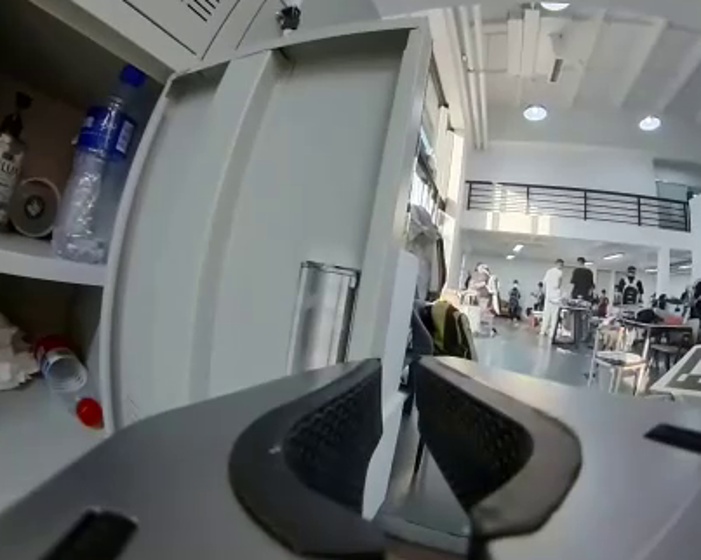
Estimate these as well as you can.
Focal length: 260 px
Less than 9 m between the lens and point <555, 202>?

Yep.

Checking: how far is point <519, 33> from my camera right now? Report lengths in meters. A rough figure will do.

Close to 2.56 m.

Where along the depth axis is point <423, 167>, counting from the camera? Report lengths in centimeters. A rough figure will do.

Roughly 350 cm from the viewpoint.

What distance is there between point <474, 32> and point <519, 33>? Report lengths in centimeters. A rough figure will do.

~84 cm

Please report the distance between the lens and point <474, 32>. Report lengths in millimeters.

That's 2705 mm.

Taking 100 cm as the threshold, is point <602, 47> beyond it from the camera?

Yep.

